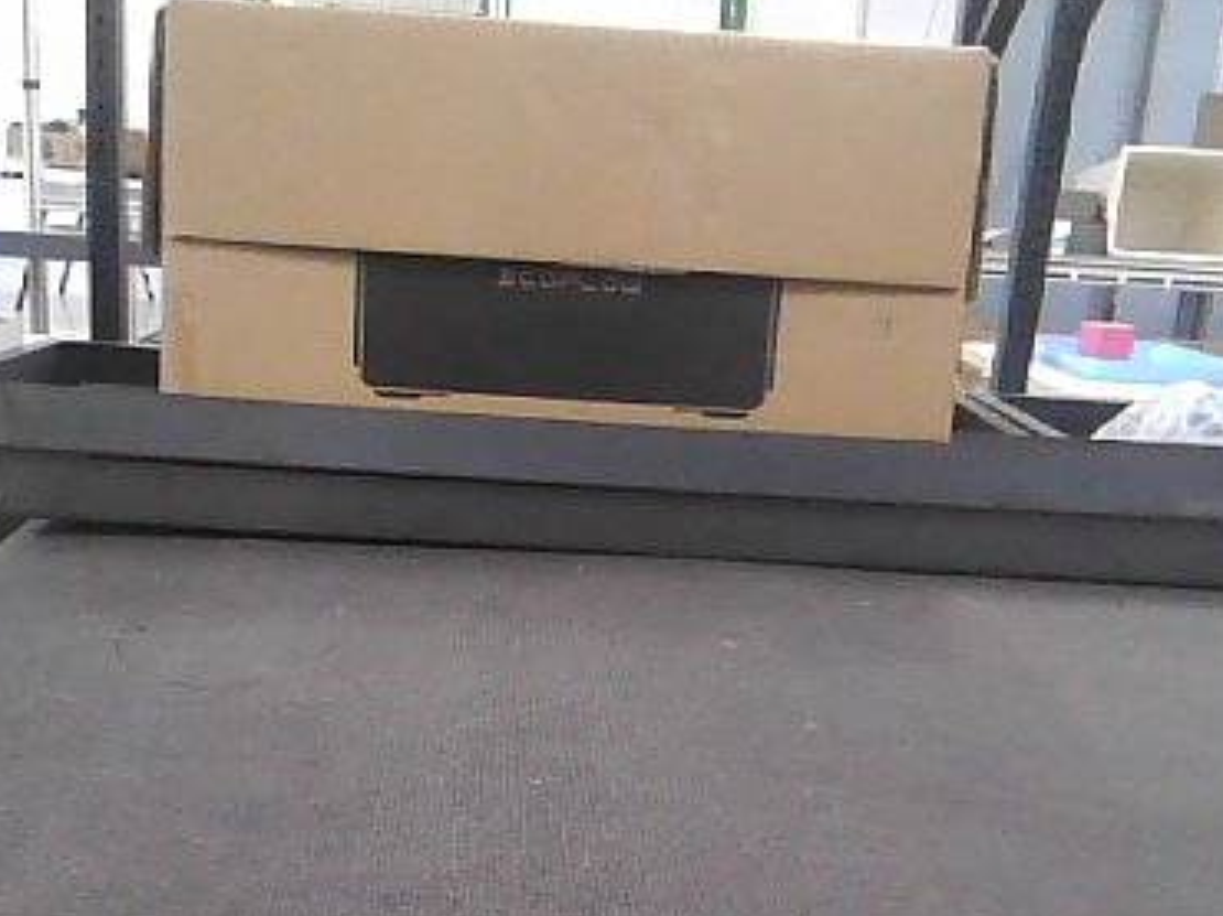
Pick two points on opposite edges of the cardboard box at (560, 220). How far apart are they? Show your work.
Real size ≈ 44.1 cm
Edges: (165, 196), (970, 246)
Size in pixels = √((970 - 165)² + (246 - 196)²) = 807 px
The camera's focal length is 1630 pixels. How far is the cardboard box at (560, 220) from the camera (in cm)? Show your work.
Depth = focal length · real size / size in pixels = 1630 · 44.1 / 807 = 89.1 cm
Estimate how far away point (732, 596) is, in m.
0.862
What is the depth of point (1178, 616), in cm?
87.2
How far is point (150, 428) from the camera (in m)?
0.893
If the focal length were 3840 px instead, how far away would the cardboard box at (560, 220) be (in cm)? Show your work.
Depth = focal length · real size / size in pixels = 3840 · 44.1 / 807 = 209.8 cm
